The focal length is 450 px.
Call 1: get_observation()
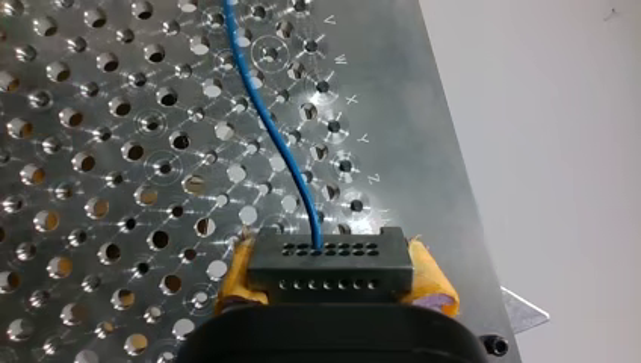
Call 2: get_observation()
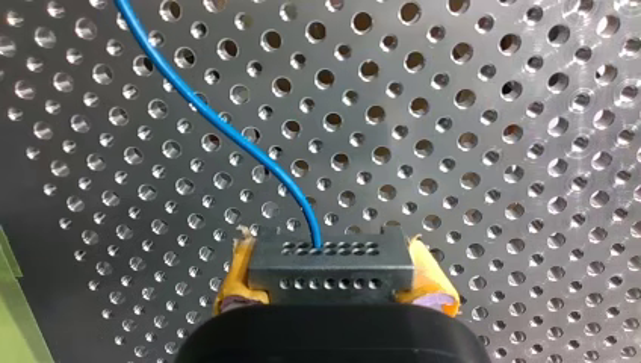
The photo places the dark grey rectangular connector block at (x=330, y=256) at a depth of 11.3 centimeters.
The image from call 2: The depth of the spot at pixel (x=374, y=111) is 21.6 centimeters.
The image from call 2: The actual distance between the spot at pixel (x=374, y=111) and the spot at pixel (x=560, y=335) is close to 16.7 centimeters.
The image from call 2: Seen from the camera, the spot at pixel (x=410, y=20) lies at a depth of 19.6 centimeters.
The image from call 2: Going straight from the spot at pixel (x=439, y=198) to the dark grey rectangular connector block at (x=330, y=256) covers 12.7 centimeters.
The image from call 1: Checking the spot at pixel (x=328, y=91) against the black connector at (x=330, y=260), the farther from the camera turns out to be the spot at pixel (x=328, y=91).
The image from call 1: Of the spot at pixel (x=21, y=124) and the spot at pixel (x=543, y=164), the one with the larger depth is the spot at pixel (x=543, y=164).
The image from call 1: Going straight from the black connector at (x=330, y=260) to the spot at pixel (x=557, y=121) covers 21.5 centimeters.
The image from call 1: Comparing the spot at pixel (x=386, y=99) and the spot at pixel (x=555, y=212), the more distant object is the spot at pixel (x=555, y=212).
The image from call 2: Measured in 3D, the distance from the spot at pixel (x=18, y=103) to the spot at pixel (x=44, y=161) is 3.0 centimeters.
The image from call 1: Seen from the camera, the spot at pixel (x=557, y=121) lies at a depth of 26.7 centimeters.
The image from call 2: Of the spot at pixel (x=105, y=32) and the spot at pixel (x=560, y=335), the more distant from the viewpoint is the spot at pixel (x=560, y=335).
